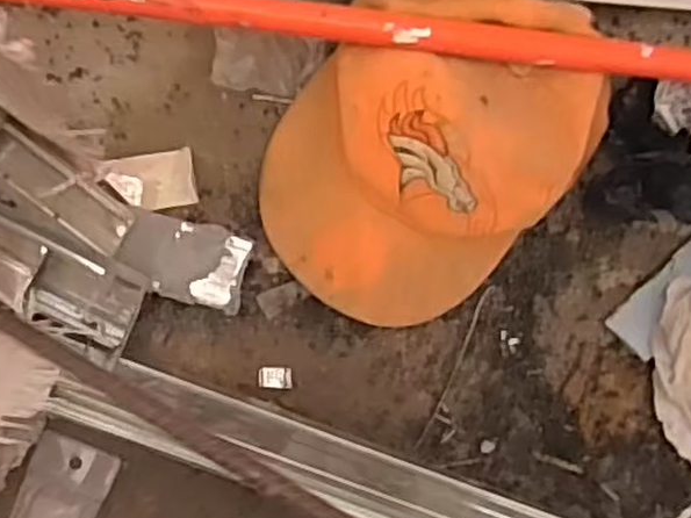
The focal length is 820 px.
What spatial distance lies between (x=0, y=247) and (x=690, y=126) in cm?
44.1

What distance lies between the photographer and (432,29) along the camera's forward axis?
50.8 centimetres

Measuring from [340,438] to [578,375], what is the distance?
0.18 m

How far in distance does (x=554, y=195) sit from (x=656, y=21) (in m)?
0.17

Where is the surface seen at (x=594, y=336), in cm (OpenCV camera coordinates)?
(17.6, 5.6, 59.8)

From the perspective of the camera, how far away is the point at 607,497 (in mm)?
592

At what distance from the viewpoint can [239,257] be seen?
1.742 ft

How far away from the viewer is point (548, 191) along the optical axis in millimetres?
528

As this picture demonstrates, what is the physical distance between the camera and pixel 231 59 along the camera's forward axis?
0.53 m

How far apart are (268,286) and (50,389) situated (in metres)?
0.16

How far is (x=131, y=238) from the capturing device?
52.3 centimetres

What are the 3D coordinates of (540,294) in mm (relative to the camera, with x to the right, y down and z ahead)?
(138, 26, 595)

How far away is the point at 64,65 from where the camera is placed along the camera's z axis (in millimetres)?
541

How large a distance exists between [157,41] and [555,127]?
0.27 metres

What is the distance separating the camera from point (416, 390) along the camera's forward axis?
573 millimetres

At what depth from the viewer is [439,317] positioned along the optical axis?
580 mm

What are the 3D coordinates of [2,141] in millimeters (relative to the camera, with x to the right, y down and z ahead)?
(-214, -73, 505)

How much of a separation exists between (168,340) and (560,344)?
0.907 ft
